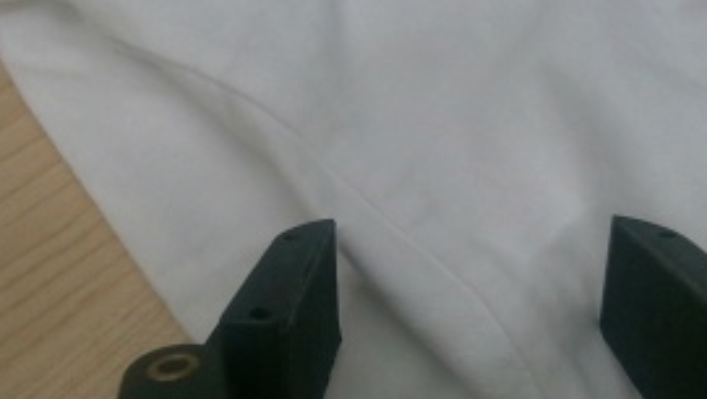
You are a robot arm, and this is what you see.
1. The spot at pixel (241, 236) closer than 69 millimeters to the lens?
Nope.
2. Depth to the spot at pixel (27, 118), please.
14.8 centimeters.
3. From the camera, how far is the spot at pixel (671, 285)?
7.3 centimeters.
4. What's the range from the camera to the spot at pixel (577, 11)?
13.0 centimeters.
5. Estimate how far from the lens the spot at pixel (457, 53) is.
13.0 centimeters.
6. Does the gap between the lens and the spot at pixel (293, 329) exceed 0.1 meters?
Nope.
